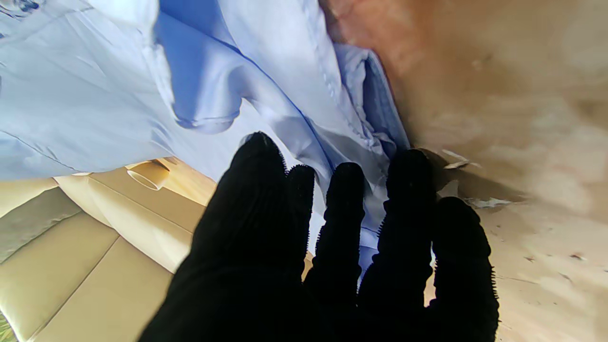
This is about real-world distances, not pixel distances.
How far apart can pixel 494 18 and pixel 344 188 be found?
0.081 meters

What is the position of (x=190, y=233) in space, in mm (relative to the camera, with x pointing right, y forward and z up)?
(-244, 540, -122)

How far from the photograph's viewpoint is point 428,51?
7.7 centimetres

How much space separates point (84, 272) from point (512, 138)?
0.707 m

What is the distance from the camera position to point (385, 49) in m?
0.084

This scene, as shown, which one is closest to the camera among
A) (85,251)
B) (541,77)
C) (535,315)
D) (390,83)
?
(541,77)

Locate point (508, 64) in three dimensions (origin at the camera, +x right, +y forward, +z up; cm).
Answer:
(5.3, 6.7, 2.9)

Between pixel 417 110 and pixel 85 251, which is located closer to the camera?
pixel 417 110

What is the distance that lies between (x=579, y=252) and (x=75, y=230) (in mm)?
807

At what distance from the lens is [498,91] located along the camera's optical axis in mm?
74

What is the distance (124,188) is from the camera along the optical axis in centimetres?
64.7

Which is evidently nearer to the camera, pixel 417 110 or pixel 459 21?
pixel 459 21

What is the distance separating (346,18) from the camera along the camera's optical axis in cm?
8.4

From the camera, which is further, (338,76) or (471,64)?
(338,76)

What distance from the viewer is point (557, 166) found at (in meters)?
0.079

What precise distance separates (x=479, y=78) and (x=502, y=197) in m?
0.053

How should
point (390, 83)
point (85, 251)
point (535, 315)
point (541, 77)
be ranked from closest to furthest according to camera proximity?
point (541, 77), point (390, 83), point (535, 315), point (85, 251)

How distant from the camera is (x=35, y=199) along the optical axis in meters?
0.658

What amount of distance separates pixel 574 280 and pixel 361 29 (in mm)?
139

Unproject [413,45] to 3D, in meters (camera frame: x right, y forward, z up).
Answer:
(0.032, 0.078, 0.039)

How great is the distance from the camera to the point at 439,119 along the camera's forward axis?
0.301 feet

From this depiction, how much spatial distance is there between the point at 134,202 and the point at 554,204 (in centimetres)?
72.5

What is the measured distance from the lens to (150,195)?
0.626m
